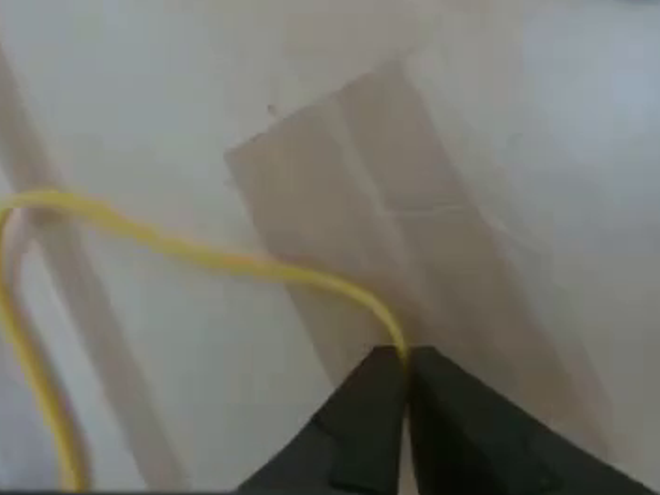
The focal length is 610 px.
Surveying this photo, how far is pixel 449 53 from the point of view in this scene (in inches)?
4.24

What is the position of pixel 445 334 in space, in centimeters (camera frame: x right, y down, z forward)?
(2.1, 1.6, 10.8)

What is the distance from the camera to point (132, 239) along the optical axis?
12.1 centimetres

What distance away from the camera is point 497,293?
106 millimetres

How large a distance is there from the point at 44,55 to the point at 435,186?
8.3 centimetres

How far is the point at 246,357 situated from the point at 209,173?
1.40 inches

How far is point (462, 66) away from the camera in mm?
107

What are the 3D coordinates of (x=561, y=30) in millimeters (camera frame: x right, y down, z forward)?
(40, -37, 104)

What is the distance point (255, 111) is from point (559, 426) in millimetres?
79

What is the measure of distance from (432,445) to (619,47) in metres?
0.072

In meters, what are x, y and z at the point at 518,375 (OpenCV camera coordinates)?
(0.033, 0.023, 0.105)

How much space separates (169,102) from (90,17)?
2.4 cm

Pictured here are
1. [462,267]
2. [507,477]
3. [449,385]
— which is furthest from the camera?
[462,267]

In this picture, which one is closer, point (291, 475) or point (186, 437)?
point (291, 475)

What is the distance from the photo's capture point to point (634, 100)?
0.332 feet

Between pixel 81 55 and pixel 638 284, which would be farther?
pixel 81 55

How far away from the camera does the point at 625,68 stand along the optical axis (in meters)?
0.102

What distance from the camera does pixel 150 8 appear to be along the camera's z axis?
0.120 meters

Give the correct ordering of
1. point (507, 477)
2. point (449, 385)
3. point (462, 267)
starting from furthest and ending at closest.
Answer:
point (462, 267), point (449, 385), point (507, 477)

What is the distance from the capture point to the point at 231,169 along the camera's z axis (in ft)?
0.381

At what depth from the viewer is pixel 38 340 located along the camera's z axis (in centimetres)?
12.5

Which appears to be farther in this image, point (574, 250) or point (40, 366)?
point (40, 366)

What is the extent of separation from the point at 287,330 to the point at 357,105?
43 mm
